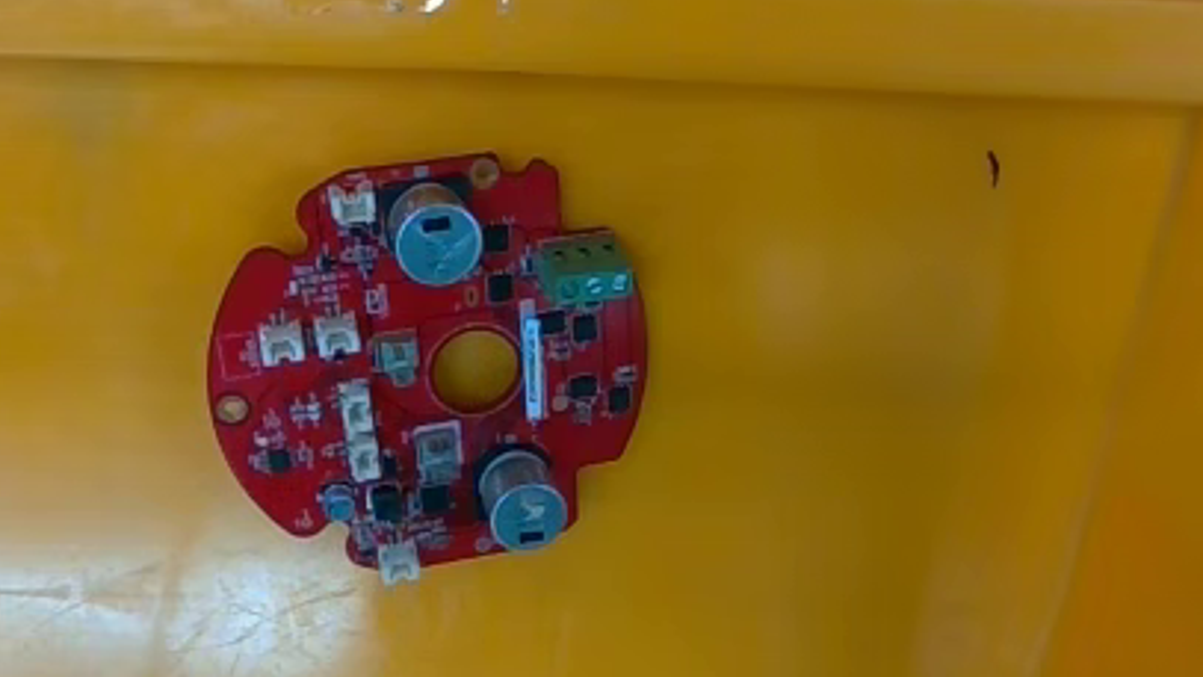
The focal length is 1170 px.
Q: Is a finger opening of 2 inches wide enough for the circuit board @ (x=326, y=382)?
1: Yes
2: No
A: 2
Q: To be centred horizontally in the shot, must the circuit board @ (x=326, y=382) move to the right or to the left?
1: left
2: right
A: 2
